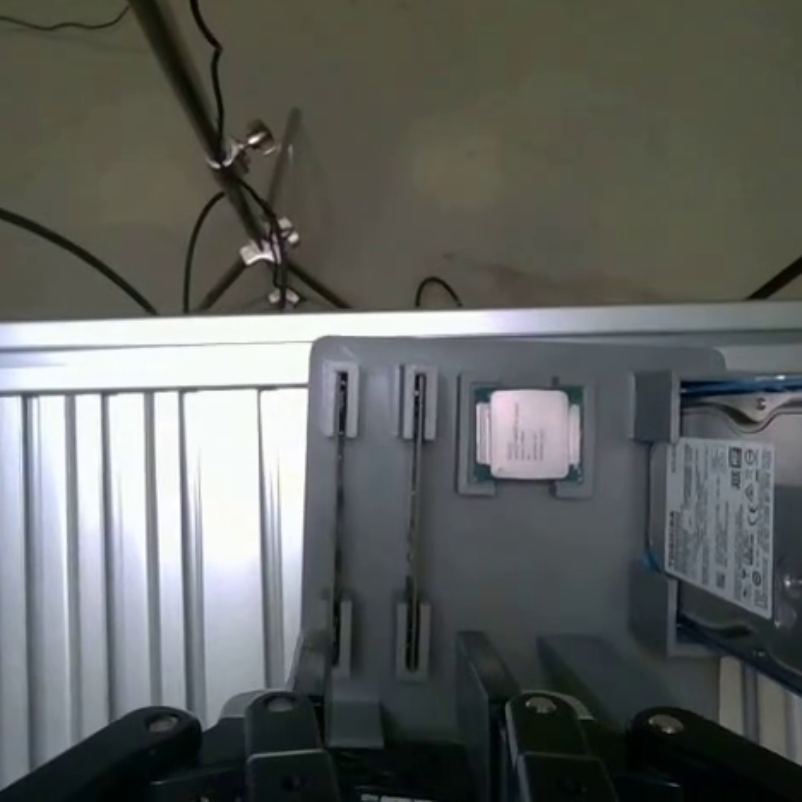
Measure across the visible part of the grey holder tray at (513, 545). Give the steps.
True size ≈ 16.7 cm
Edge pixels: (305, 539), (644, 546)
Apparent size = √((644 - 305)² + (546 - 539)²) = 339 px
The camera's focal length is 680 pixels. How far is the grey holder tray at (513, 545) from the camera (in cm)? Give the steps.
Distance = focal length · true size / apparent size = 680 · 16.7 / 339 = 33.5 cm
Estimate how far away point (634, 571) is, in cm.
32.5
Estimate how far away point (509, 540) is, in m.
0.329
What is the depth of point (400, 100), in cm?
121.2
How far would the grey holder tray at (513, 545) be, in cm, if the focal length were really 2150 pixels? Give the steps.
Distance = focal length · true size / apparent size = 2150 · 16.7 / 339 = 105.9 cm
